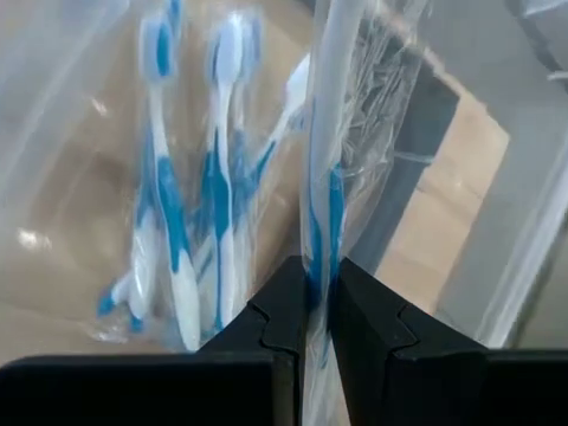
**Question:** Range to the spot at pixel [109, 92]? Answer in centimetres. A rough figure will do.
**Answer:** 20 centimetres.

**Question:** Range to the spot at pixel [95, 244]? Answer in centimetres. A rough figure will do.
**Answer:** 21 centimetres.

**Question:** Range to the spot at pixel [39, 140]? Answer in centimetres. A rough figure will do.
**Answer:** 19 centimetres.

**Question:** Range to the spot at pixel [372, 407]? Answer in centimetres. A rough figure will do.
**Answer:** 7 centimetres.

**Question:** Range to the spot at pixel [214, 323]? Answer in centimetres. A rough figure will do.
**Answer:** 22 centimetres.

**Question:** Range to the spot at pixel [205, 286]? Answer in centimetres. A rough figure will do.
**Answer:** 21 centimetres.

